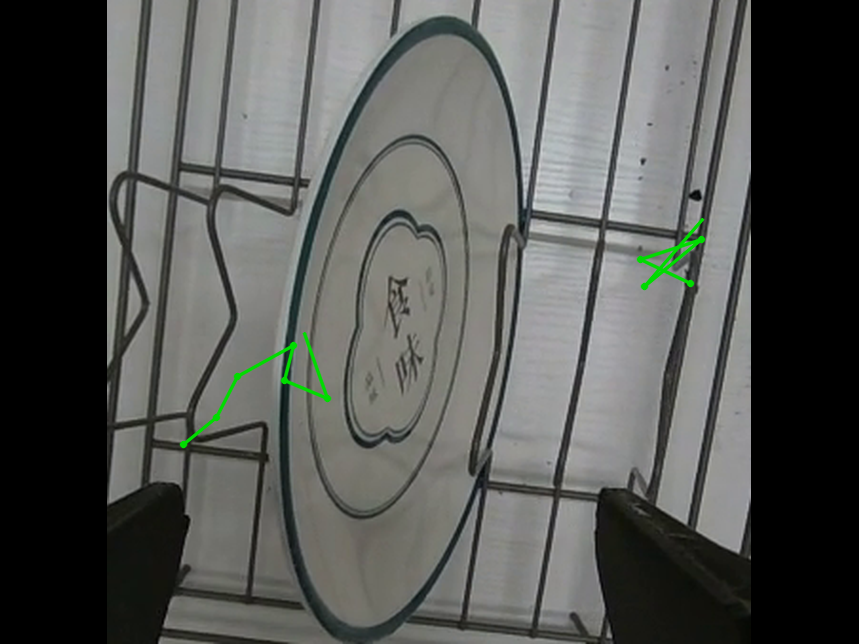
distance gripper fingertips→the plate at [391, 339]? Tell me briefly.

Roughly 86 millimeters.

